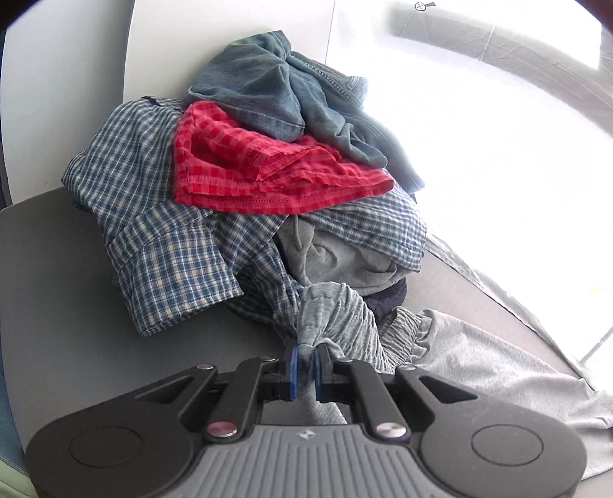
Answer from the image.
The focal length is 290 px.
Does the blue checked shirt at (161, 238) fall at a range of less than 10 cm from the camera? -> Nope
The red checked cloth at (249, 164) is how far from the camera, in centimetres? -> About 23.3 cm
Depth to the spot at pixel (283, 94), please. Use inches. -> About 10.1 in
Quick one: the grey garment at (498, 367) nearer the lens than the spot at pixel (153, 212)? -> Nope
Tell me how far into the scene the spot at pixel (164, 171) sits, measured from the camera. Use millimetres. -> About 227 mm
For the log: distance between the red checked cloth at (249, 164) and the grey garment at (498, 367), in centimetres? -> About 45.4 cm
